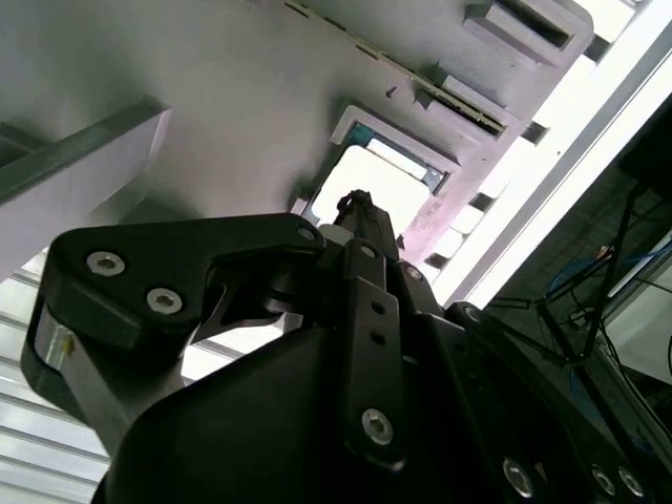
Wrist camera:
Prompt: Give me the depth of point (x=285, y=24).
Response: about 16.5cm

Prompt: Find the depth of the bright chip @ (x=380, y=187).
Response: about 18.3cm

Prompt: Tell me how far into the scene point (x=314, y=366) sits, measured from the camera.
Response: about 7.9cm

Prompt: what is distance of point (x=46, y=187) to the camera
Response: about 11.5cm

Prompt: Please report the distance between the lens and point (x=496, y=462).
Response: about 6.6cm

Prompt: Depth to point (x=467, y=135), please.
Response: about 16.8cm

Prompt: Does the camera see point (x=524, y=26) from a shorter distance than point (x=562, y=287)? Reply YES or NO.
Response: YES

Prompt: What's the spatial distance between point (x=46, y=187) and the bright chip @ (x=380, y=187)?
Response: about 12.2cm

